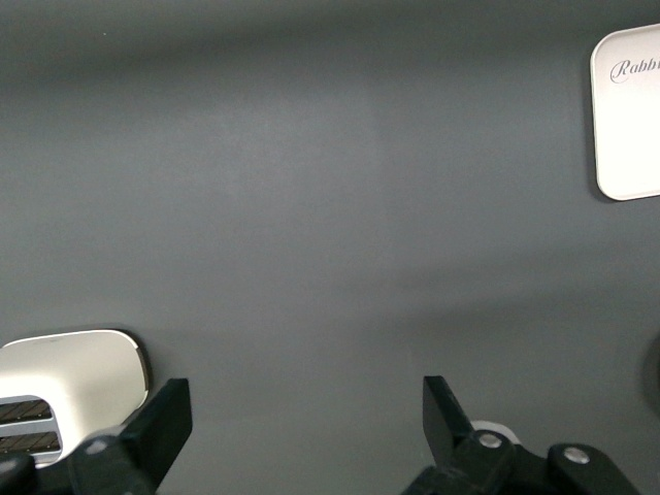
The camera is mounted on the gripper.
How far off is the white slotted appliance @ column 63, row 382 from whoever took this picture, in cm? 45.9 cm
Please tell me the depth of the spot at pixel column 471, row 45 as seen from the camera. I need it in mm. 535 mm
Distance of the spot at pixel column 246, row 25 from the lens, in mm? 541 mm
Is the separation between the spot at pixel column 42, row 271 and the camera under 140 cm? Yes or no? yes
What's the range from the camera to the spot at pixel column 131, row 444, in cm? 11.3 cm
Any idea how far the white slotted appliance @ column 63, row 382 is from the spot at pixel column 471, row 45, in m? 0.663 m
